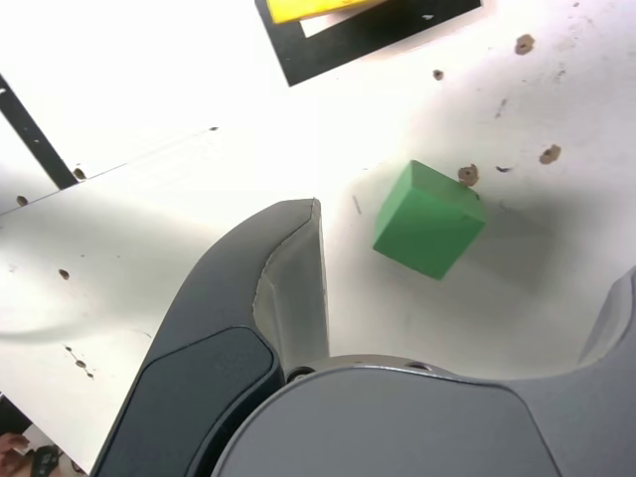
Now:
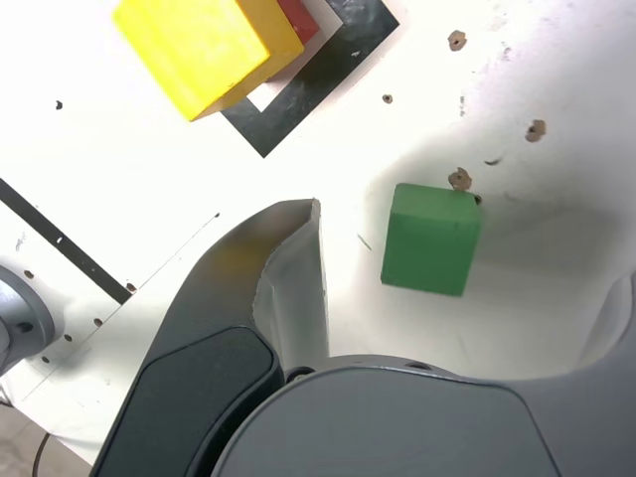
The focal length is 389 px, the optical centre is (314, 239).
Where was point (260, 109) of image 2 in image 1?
[306, 34]
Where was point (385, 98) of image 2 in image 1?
[435, 73]
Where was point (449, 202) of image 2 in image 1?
[456, 193]
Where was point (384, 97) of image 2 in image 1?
[435, 72]
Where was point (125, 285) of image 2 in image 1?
[73, 170]
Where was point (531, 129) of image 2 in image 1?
[547, 152]
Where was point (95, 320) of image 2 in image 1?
[19, 198]
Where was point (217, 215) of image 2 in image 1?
[214, 128]
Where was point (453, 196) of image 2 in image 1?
[458, 188]
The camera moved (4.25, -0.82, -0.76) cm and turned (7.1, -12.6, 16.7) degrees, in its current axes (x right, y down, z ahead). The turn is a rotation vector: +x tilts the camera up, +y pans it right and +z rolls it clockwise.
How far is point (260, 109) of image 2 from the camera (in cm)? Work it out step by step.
In image 1: (306, 34)
Lens distortion: small
Corrected for the turn = (306, 34) rotated by (-7.1, 12.6, -16.7) degrees = (340, 89)
Parallax in x = 340 - 260 = 80 px
Pixels from centre = 340 - 314 = 26 px
Depth = (focal length * move right - pixels from centre * move ahead) / parallax = (389 * 4.25 - 26 * (-0.76)) / 80 = (1653.25 - (-19.76)) / 80 = 1673.01 / 80 = 20.9 cm
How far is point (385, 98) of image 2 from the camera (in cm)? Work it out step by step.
In image 1: (435, 73)
Lens distortion: small
Corrected for the turn = (435, 73) rotated by (-7.1, 12.6, -16.7) degrees = (477, 75)
Parallax in x = 477 - 385 = 92 px
Pixels from centre = 477 - 314 = 163 px
Depth = (focal length * move right - pixels from centre * move ahead) / parallax = (389 * 4.25 - 163 * (-0.76)) / 92 = (1653.25 - (-123.88)) / 92 = 1777.13 / 92 = 19.3 cm
